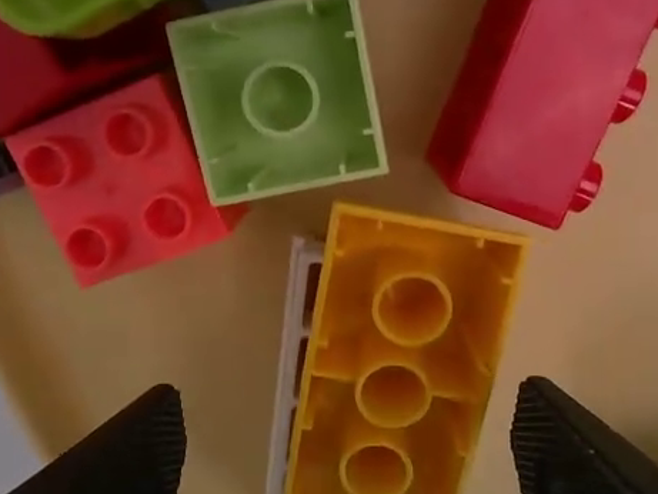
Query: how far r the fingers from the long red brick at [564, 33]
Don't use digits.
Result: seventy millimetres
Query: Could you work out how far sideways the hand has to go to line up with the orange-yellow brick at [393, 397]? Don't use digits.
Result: eight millimetres to the right
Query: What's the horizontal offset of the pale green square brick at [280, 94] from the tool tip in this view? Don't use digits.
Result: thirteen millimetres to the left
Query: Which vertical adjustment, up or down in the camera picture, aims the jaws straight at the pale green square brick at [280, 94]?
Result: up
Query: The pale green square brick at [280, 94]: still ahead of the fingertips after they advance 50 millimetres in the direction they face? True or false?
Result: false
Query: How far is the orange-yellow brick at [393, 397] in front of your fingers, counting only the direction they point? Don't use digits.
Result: six millimetres
